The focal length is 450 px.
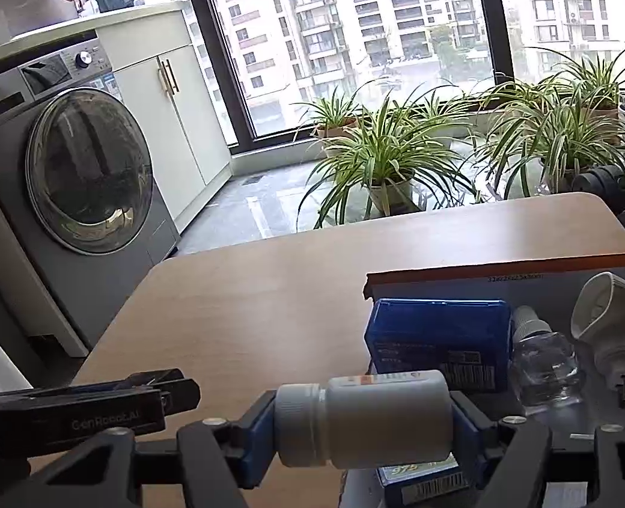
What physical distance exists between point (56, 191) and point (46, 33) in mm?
473

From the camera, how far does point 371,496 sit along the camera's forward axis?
0.732 ft

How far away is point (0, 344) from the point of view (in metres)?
1.005

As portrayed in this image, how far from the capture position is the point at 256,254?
52.4 cm

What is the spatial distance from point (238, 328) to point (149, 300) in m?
0.168

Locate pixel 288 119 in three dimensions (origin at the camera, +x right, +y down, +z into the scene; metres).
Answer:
(-0.114, -0.603, 1.955)

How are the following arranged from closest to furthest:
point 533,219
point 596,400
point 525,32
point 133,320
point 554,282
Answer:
1. point 596,400
2. point 554,282
3. point 533,219
4. point 133,320
5. point 525,32

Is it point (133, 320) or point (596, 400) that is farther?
point (133, 320)

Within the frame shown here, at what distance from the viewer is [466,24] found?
5.090 feet

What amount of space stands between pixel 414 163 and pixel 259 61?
1037 millimetres

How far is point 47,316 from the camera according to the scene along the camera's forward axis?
3.428 ft

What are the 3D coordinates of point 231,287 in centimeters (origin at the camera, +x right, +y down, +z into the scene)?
(-8.7, 3.5, 47.6)

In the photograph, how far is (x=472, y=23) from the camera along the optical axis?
1543mm

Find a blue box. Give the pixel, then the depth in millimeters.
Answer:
(440, 339), 241 millimeters

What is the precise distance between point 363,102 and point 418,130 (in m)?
0.642

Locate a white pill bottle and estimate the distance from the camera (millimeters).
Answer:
(365, 417), 108 millimeters

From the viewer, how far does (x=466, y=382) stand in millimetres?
253

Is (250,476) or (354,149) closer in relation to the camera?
(250,476)

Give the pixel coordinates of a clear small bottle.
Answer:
[542, 360]

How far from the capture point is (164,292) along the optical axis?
516 millimetres
